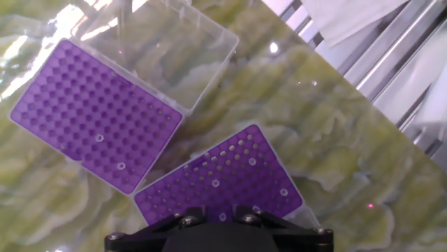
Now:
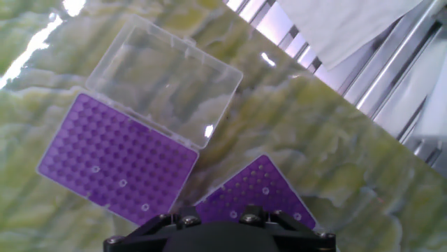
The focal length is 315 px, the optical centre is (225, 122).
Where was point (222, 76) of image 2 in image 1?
[217, 43]
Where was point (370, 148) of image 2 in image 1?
[367, 133]
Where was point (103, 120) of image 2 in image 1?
[85, 69]
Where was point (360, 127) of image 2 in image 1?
[358, 110]
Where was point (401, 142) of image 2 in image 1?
[400, 129]
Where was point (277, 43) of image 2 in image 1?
[278, 14]
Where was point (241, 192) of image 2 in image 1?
[225, 161]
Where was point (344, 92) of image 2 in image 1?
[345, 71]
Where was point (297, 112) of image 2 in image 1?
[294, 87]
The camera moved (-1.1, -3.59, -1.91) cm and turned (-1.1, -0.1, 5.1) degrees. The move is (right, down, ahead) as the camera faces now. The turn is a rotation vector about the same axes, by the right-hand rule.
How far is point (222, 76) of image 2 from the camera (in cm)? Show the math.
Match in image 1: (217, 43)
Lens distortion: small
Corrected for the turn = (217, 43) rotated by (1.1, 0.1, -5.1) degrees = (210, 38)
Shift in y = 38 - 76 = -38 px
Pixels from centre = 38 - 122 = -84 px
Depth = (focal length × move down - pixels from centre × move ahead) / shift = (315 × (-3.59) - (-84) × (-1.91)) / (-38) = (-1130.85 - 160.44) / (-38) = -1291.29 / (-38) = 34.0 cm
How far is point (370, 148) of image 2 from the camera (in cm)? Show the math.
Match in image 1: (367, 133)
Lens distortion: small
Corrected for the turn = (367, 133) rotated by (1.1, 0.1, -5.1) degrees = (368, 114)
Shift in y = 114 - 148 = -34 px
Pixels from centre = 114 - 122 = -8 px
Depth = (focal length × move down - pixels from centre × move ahead) / shift = (315 × (-3.59) - (-8) × (-1.91)) / (-34) = (-1130.85 - 15.28) / (-34) = -1146.13 / (-34) = 33.7 cm
